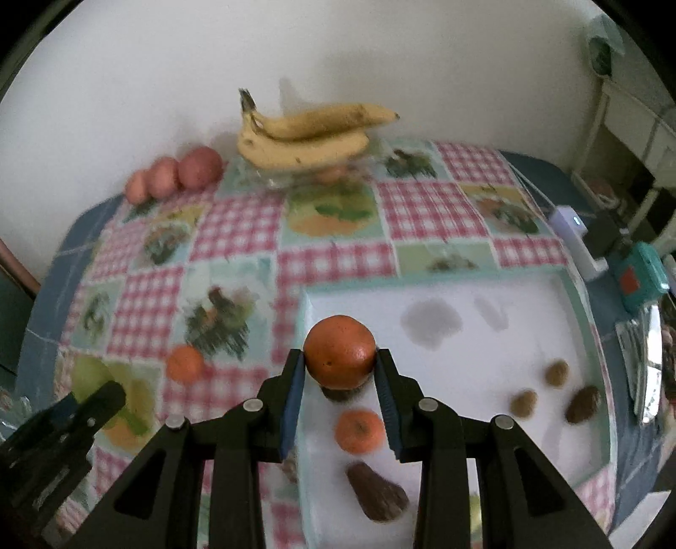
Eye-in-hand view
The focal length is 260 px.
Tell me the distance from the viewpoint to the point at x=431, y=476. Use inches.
Roughly 1.8 in.
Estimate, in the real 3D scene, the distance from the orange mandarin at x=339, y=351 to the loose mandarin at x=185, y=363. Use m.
Approximately 0.170 m.
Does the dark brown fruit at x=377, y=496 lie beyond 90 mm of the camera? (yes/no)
Yes.
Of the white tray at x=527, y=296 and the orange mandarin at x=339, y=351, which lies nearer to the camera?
That's the orange mandarin.
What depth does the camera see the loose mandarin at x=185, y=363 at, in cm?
The loose mandarin at x=185, y=363 sits about 19.8 cm away.
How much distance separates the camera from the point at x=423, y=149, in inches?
Roughly 15.0 in.
